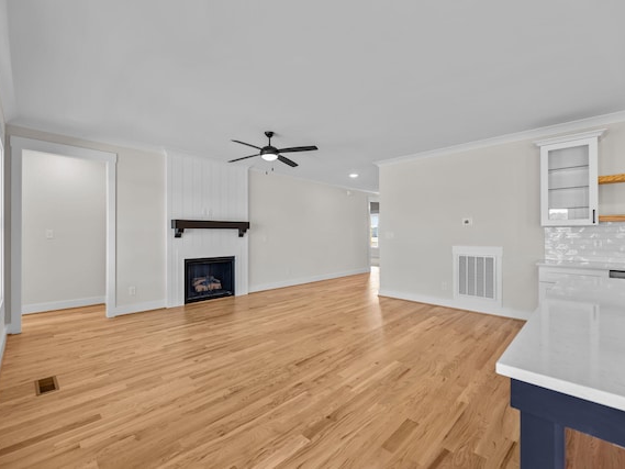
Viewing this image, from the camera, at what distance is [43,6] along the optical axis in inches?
72.3

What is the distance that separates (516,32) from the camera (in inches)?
82.4

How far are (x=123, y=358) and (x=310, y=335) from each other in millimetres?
1872

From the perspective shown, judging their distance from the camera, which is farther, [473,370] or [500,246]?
[500,246]

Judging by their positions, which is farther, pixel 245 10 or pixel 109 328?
pixel 109 328

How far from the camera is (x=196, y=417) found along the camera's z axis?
78.0 inches

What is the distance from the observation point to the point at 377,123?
3.73 meters

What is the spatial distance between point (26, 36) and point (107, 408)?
2618 millimetres

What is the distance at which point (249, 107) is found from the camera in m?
3.23

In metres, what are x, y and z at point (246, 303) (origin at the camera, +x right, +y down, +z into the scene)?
(-1.11, 1.16, 5.13)

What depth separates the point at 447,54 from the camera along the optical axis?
2336 millimetres

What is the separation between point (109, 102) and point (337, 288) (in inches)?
194

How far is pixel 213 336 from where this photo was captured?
11.5ft

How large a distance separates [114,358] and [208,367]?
38.8 inches

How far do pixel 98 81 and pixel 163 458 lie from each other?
9.85 ft

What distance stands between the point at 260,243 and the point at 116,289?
266 centimetres

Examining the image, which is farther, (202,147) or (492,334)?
(202,147)

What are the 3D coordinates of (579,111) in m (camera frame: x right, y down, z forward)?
(2.95, -1.36, 3.40)

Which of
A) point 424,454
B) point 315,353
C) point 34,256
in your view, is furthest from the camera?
point 34,256

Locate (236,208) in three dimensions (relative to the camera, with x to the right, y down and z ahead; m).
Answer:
(-1.44, -0.50, 5.80)

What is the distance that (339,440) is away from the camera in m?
1.76

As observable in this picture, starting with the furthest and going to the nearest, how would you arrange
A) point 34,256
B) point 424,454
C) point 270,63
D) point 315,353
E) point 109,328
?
point 34,256, point 109,328, point 315,353, point 270,63, point 424,454

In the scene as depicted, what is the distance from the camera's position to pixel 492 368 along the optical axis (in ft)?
8.78
